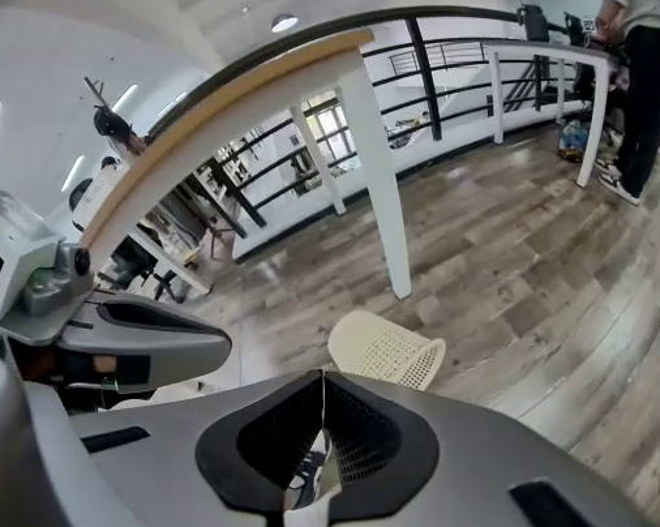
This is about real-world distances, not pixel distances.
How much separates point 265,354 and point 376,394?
32.52 inches

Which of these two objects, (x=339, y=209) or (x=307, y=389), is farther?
(x=339, y=209)

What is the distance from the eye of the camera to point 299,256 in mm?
1094

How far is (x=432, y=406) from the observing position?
0.06 meters

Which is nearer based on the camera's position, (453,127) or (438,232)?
(438,232)

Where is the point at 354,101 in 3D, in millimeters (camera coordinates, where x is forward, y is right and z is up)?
(272, 40, 266)

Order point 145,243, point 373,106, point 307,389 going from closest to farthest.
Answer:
point 307,389 < point 373,106 < point 145,243

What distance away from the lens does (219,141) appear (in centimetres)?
24.7

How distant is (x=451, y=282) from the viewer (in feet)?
2.18

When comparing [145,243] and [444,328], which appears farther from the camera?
[145,243]

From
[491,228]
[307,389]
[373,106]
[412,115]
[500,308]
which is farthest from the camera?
[412,115]

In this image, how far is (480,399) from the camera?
1.316 feet

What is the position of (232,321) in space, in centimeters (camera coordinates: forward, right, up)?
(97.0, -52.6, -31.1)

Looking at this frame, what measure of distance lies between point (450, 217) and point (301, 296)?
31.80 inches

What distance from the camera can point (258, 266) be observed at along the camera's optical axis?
118.3 cm

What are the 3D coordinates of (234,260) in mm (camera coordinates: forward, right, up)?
(1254, -649, 27)

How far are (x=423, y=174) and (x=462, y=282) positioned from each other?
2.728 feet

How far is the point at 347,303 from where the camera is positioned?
78.6cm

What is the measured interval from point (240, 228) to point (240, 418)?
1.38 metres

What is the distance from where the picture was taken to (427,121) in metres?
1.11

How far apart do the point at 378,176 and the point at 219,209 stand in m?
1.12

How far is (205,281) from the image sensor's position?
1.36 metres

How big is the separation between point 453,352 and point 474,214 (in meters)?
0.66
